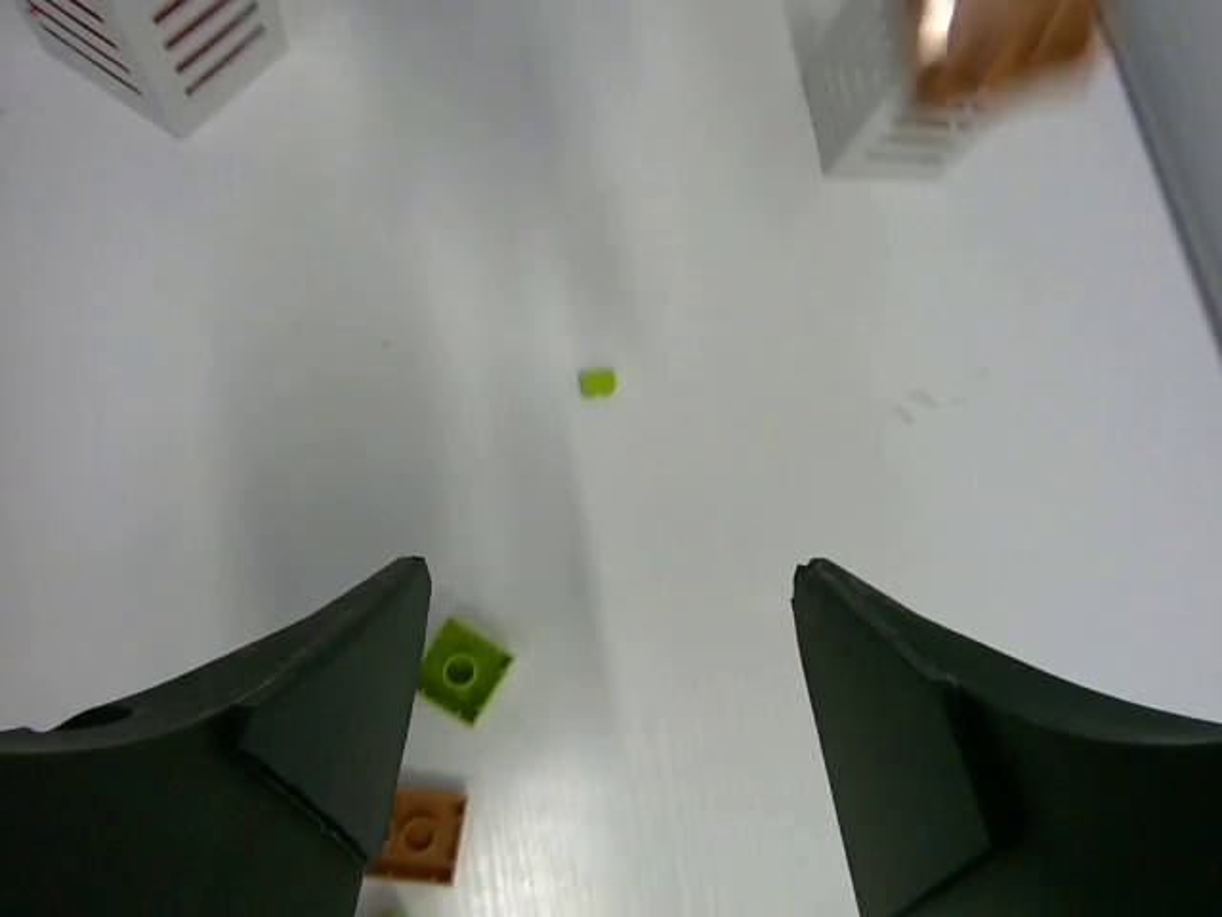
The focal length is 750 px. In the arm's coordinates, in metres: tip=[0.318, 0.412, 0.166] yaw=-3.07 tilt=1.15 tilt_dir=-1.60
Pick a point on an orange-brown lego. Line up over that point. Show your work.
Orange-brown lego: at (426, 820)
Going straight down, the gripper lands at: (522, 637)
Gap right in the image: about -0.035 m
Gap up in the image: about -0.070 m
Image right, in the arm's axes = (cos(yaw), sin(yaw)) = (cos(-3.07), sin(-3.07)) = (-0.997, -0.072)
Image up, in the arm's axes = (-sin(yaw), cos(yaw)) = (0.072, -0.997)
Move = gap right * image right + gap up * image up = -0.035 * (-0.997, -0.072) + (-0.070) * (0.072, -0.997) = (0.030, 0.072) m
Goal = tip + move = (0.318, 0.412) + (0.030, 0.072) = (0.348, 0.484) m
Length of the move = sqrt(0.030^2 + 0.072^2) = 0.078 m
Already lined up (within 0.02 m)? 0.078 >= 0.02, so no
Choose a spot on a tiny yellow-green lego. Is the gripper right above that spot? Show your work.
Tiny yellow-green lego: at (596, 381)
Going straight down, the gripper lands at: (522, 637)
Gap right in the image: about 0.031 m
Gap up in the image: about 0.117 m
Image right, in the arm's axes = (cos(yaw), sin(yaw)) = (cos(-3.07), sin(-3.07)) = (-0.997, -0.072)
Image up, in the arm's axes = (-sin(yaw), cos(yaw)) = (0.072, -0.997)
Move = gap right * image right + gap up * image up = 0.031 * (-0.997, -0.072) + 0.117 * (0.072, -0.997) = (-0.022, -0.119) m
Goal = tip + move = (0.318, 0.412) + (-0.022, -0.119) = (0.296, 0.293) m
Length of the move = sqrt((-0.022)^2 + (-0.119)^2) = 0.121 m
Lined up (within 0.02 m)? 0.121 >= 0.02, so no
